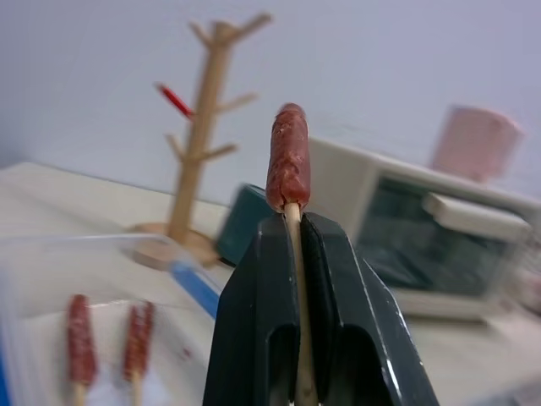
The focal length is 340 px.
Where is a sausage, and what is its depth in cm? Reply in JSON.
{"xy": [288, 175], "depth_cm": 10.6}
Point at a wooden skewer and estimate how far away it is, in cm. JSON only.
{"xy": [305, 388], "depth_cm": 6.5}
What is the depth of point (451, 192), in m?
0.356
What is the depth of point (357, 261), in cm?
7.1
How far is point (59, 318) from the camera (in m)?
0.270
